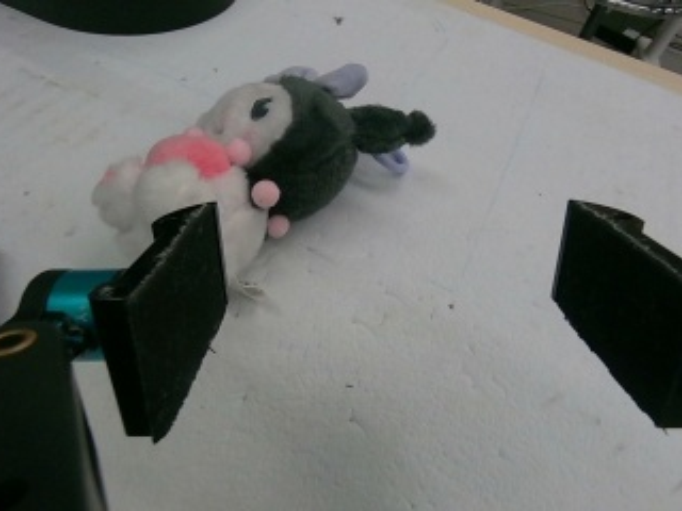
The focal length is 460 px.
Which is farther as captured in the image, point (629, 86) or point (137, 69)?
point (629, 86)

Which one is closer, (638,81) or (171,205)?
(171,205)

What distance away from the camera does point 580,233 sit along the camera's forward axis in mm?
98

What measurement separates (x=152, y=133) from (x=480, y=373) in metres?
0.191

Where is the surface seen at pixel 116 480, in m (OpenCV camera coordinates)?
(-0.068, 0.068, 0.142)

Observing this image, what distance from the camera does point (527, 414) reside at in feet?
0.549

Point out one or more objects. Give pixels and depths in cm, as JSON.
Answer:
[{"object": "plush toy", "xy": [265, 150], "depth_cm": 16.8}]

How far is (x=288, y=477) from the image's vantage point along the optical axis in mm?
147

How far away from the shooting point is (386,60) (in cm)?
29.9

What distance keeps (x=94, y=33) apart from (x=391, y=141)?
20.9 cm

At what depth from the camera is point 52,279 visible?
3.35 inches

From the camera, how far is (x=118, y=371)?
72 millimetres

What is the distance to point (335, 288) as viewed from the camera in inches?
7.52

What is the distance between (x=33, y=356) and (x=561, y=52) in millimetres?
377

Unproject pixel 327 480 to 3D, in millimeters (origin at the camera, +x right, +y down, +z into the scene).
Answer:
(-4, 72, 148)

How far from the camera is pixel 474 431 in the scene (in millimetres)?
162

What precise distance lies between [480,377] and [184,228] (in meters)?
0.129

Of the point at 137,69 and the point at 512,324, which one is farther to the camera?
the point at 137,69
